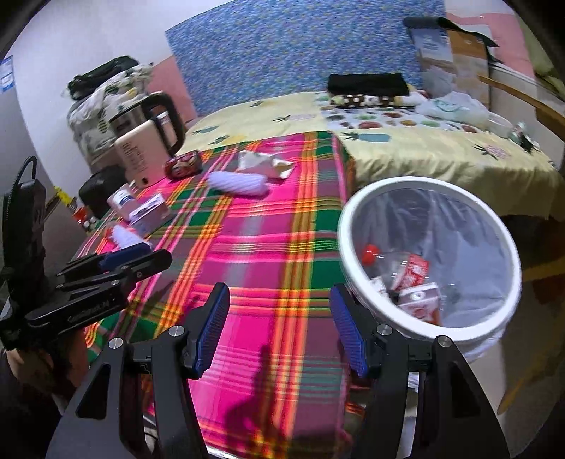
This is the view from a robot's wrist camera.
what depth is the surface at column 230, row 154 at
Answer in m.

0.479

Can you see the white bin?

yes

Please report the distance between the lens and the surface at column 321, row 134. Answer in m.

0.440

